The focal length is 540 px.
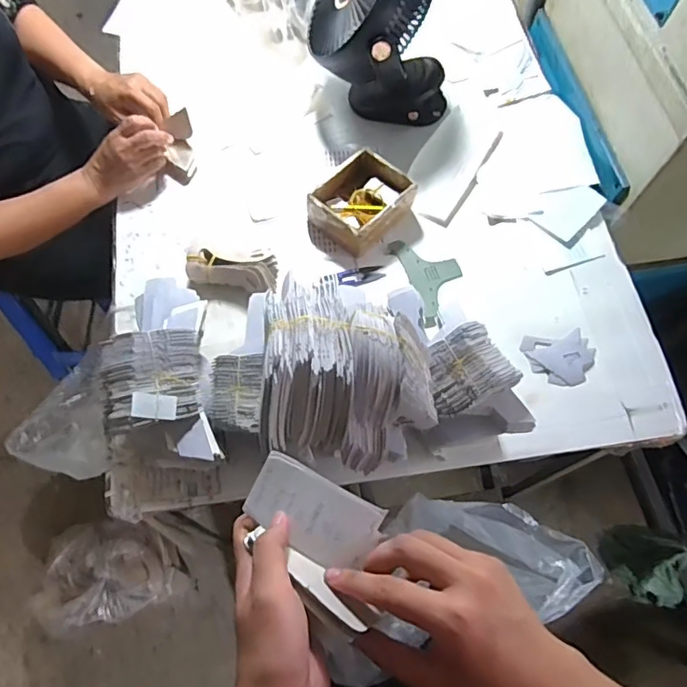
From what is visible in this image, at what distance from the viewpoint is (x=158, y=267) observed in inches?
29.47

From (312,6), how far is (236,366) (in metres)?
0.614

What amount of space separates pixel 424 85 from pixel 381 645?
31.07 inches

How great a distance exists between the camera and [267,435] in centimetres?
44.0

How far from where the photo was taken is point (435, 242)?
2.577ft

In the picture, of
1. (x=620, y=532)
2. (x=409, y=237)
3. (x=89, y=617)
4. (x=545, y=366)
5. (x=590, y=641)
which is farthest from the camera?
(x=590, y=641)

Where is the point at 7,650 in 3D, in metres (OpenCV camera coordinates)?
(-0.810, 0.739, 1.297)

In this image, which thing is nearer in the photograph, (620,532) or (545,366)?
(545,366)

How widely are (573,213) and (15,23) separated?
891mm

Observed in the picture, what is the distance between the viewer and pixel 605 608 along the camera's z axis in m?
1.395

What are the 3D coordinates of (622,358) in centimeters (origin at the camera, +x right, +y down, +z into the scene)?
(37.3, 2.0, 72.0)

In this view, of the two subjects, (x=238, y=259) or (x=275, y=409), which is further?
(x=238, y=259)

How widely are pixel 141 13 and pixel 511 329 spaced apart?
833mm

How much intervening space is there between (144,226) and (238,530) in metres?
0.534

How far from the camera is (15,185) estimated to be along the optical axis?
0.812 m

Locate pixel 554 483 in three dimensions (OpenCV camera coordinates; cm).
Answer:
(58.2, 38.6, 148.3)

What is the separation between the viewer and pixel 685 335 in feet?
3.553

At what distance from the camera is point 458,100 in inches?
35.26

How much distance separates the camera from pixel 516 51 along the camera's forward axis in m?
0.944

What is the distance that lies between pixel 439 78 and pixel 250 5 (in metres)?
0.380

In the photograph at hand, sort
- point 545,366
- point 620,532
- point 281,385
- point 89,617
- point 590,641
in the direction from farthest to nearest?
1. point 590,641
2. point 89,617
3. point 620,532
4. point 545,366
5. point 281,385

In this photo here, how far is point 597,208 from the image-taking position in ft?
2.631

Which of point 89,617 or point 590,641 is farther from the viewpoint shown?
point 590,641
